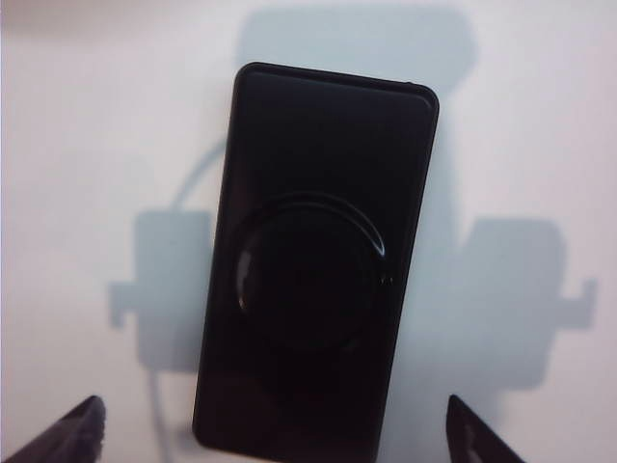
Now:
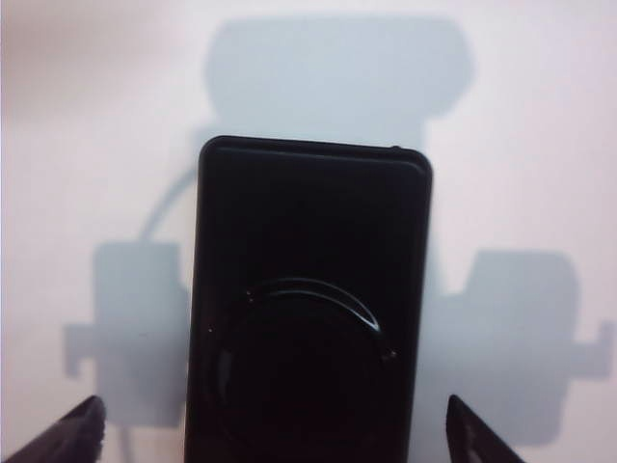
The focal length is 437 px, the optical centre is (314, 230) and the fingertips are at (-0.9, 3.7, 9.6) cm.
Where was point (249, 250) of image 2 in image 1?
[271, 165]
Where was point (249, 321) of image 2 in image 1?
[267, 228]
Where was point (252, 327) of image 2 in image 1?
[269, 234]
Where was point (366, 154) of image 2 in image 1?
[382, 87]
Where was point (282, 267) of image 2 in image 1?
[300, 182]
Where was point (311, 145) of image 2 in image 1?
[334, 75]
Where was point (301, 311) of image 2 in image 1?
[314, 223]
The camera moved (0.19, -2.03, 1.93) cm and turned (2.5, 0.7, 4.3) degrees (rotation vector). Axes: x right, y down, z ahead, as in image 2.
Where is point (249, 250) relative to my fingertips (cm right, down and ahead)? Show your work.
In image 1: (271, 165)
Lens distortion: small
With the camera's turn undone = (271, 165) rotated by (-2.5, -0.7, -4.3) degrees = (262, 188)
Disparity in y = 188 - 250 = -62 px
Pixels from centre = 188 - 230 = -42 px
Depth = (focal length * move down - pixels from centre * move ahead) / disparity = (437 * (-2.03) - (-42) * 1.93) / (-62) = (-887.11 - (-81.06)) / (-62) = -806.05 / (-62) = 13.0 cm
Right of the camera = (x - centre x) * depth / focal length = (249 - 314) * 13.0 / 437 = -1.9 cm
Down from the camera = (y - centre y) * depth / focal length = (250 - 230) * 13.0 / 437 = 0.6 cm
From the fingertips = (right, down, depth) - fingertips = (-1.9, 0.6, 13.0) - (-0.9, 3.7, 9.6) = (-1.0, -3.1, 3.4) cm
If I closed now, would that point be between the fingertips? no
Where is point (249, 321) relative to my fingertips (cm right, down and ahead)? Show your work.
In image 1: (267, 228)
Lens distortion: small
With the camera's turn undone = (267, 228) rotated by (-2.5, -0.7, -4.3) degrees = (262, 251)
Disparity in y = 251 - 321 = -70 px
Pixels from centre = 251 - 230 = 21 px
Depth = (focal length * move down - pixels from centre * move ahead) / disparity = (437 * (-2.03) - 21 * 1.93) / (-70) = (-887.11 - 40.53) / (-70) = -927.64 / (-70) = 13.3 cm
Right of the camera = (x - centre x) * depth / focal length = (249 - 314) * 13.3 / 437 = -2.0 cm
Down from the camera = (y - centre y) * depth / focal length = (321 - 230) * 13.3 / 437 = 2.8 cm
From the fingertips = (right, down, depth) - fingertips = (-2.0, 2.8, 13.3) - (-0.9, 3.7, 9.6) = (-1.1, -0.9, 3.7) cm
If I closed now, would that point be between the fingertips? no
